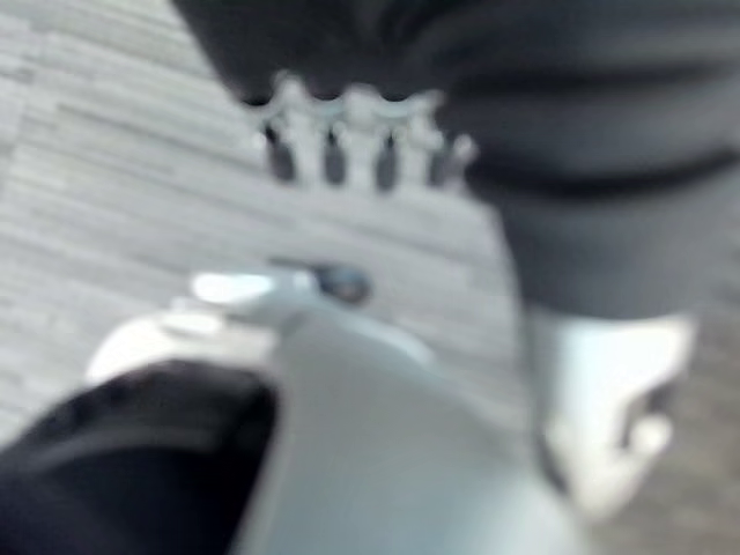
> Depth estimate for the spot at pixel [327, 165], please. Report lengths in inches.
about 6.6 inches
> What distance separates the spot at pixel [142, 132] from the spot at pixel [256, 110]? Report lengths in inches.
about 21.0 inches
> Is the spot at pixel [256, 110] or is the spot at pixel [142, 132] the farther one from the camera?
the spot at pixel [142, 132]
